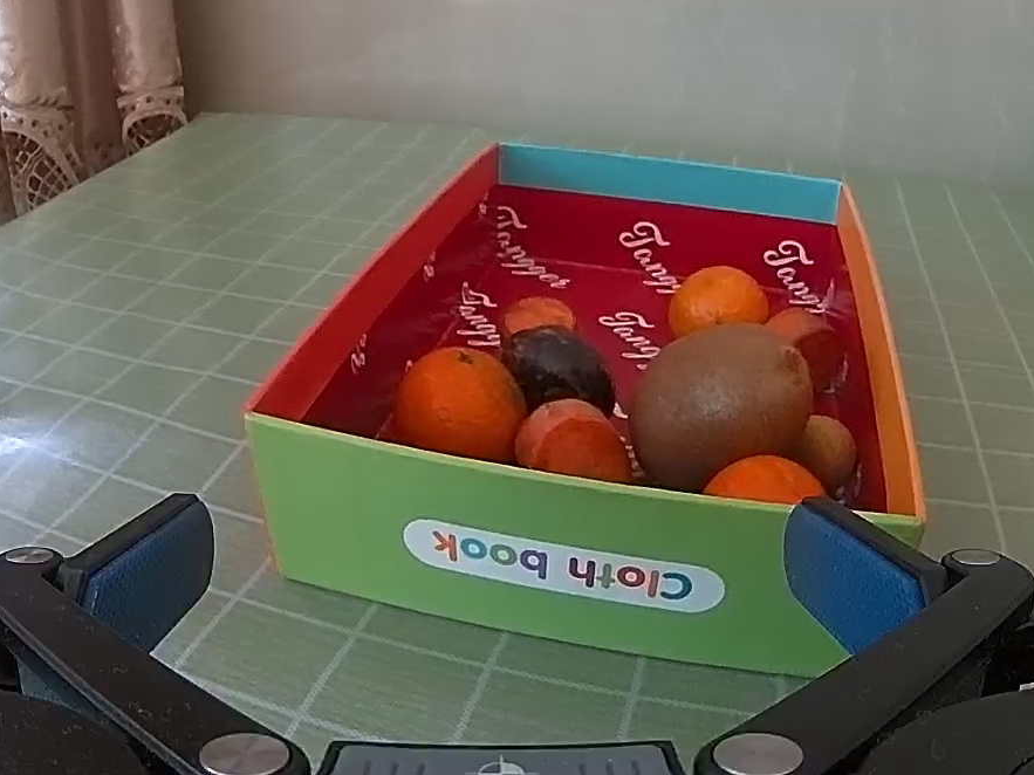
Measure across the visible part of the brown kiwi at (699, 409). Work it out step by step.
Actual size: about 5.7 cm
Opposite edges: (631, 436), (807, 369)
Apparent size = sqrt((807 - 631)^2 + (436 - 369)^2) = 188 px
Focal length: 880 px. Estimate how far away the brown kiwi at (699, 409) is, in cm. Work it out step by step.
Depth = focal length * actual size / apparent size = 880 * 5.7 / 188 = 26.7 cm
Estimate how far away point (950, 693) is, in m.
0.070
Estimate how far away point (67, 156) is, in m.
0.661
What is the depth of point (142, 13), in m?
0.665
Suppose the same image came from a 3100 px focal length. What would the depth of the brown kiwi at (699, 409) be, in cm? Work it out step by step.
Depth = focal length * actual size / apparent size = 3100 * 5.7 / 188 = 94.0 cm
